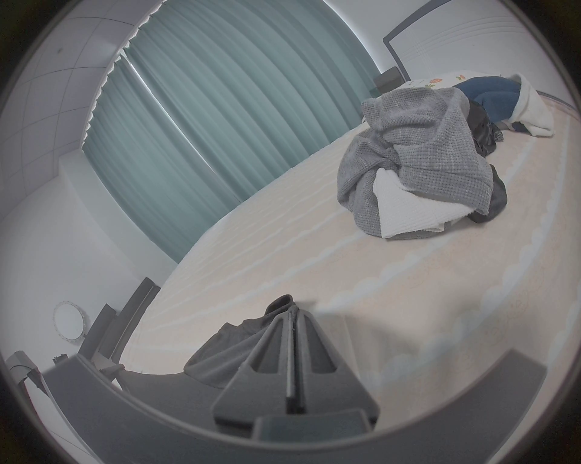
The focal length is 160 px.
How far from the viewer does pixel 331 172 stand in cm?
45.7

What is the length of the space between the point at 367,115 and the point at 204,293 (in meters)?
0.50

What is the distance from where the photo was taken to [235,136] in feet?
3.92

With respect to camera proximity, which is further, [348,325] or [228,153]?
[228,153]

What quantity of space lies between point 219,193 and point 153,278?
1.62 m

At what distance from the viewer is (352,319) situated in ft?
0.41

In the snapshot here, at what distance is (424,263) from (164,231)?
97.36 inches

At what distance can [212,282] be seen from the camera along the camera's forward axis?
0.38 metres

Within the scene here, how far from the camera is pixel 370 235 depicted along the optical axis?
0.18 m

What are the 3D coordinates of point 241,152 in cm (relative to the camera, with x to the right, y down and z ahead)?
(-43.5, -71.2, 127.0)

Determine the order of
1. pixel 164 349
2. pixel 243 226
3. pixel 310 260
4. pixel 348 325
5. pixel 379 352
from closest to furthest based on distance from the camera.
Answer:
pixel 379 352, pixel 348 325, pixel 310 260, pixel 164 349, pixel 243 226

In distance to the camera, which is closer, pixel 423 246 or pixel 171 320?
pixel 423 246

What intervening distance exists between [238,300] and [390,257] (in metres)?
0.24

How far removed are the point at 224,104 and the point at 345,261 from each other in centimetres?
153.0

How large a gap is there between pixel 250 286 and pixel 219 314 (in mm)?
80

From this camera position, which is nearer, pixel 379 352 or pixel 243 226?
pixel 379 352

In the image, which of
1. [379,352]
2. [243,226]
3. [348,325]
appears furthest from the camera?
[243,226]

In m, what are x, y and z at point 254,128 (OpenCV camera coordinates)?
(-0.300, -0.876, 1.157)

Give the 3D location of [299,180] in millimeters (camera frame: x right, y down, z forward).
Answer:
(37, -210, 619)

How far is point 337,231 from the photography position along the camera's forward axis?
231mm

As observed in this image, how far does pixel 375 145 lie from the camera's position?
0.606ft

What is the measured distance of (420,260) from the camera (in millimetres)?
120

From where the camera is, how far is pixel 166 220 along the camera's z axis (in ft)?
5.54
